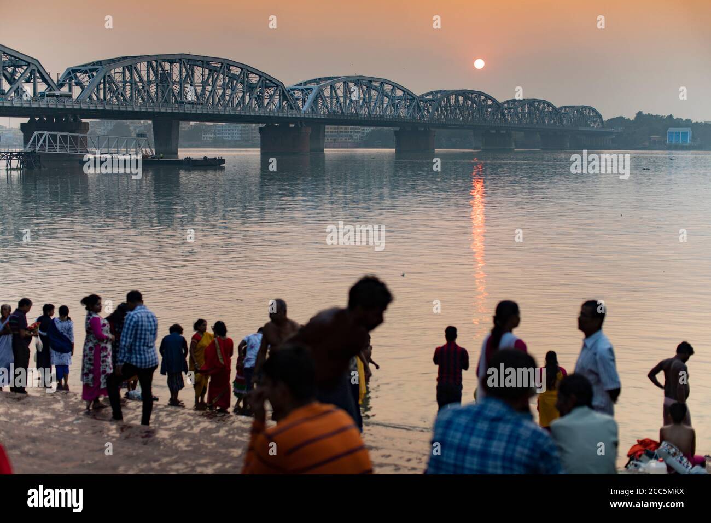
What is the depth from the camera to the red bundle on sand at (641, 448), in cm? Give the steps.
Edges: (628, 450), (659, 445)
True span parallel to the image plane ~ 33.2 cm
Apparent span = sqrt((659 - 628)**2 + (450 - 445)**2) = 31 px
Focal length ~ 900 px
Depth = focal length * true span / apparent span = 900 * 33.2 / 31 = 963.9 cm
